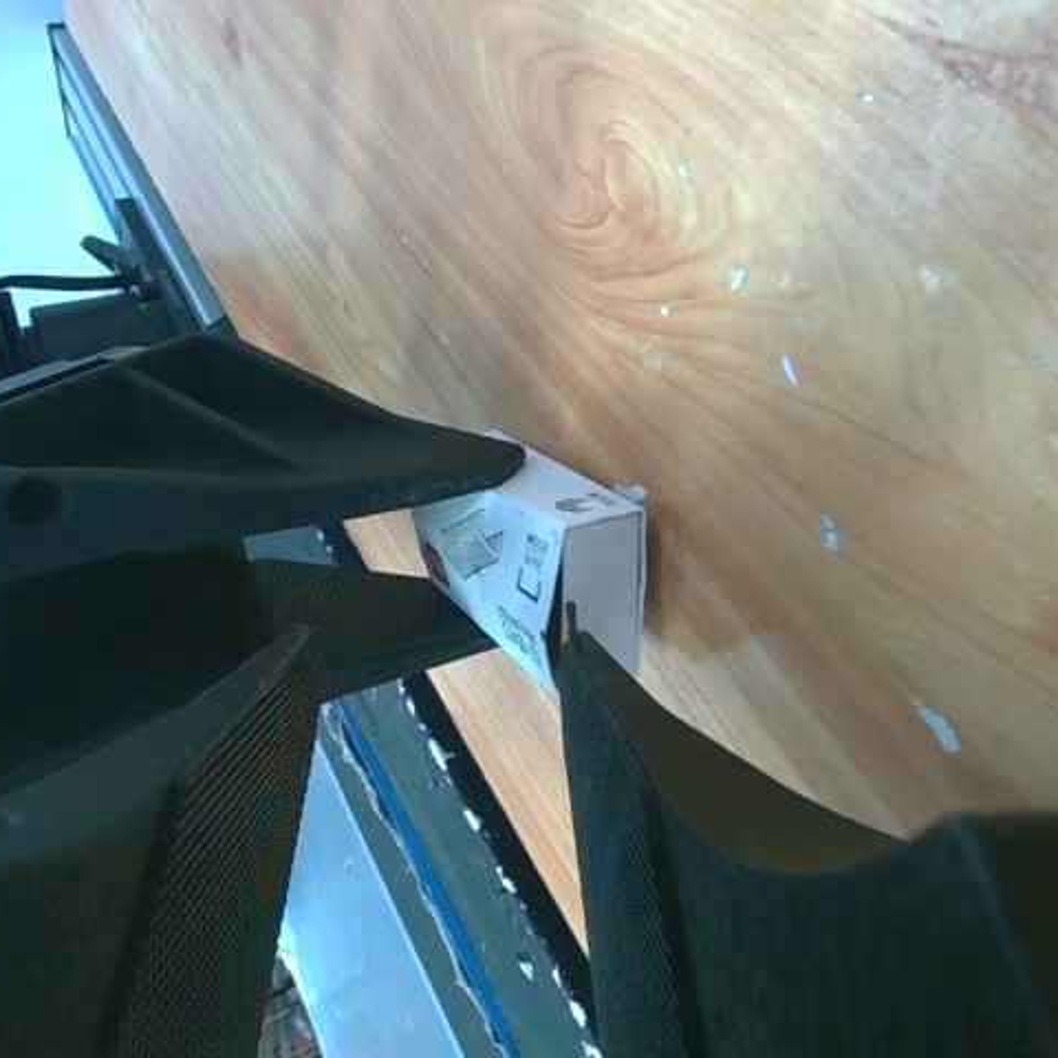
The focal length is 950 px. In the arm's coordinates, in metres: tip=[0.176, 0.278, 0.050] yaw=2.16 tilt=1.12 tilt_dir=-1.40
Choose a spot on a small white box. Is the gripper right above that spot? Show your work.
Small white box: pixel (534, 545)
Spot straight below the gripper: (532, 619)
Error right in the image: about -0.004 m
Error up in the image: about 0.012 m
Image right, in the arm's axes = (cos(yaw), sin(yaw)) = (cos(2.16), sin(2.16)) = (-0.556, 0.831)
Image up, in the arm's axes = (-sin(yaw), cos(yaw)) = (-0.831, -0.556)
Move = error right * image right + error up * image up = -0.004 * (-0.556, 0.831) + 0.012 * (-0.831, -0.556) = (-0.008, -0.010) m
Goal = tip + move = (0.176, 0.278) + (-0.008, -0.010) = (0.168, 0.268) m
Distance to move = sqrt((-0.008)^2 + (-0.010)^2) = 0.013 m
Lined up (within 0.02 m)? 0.013 < 0.02, so yes
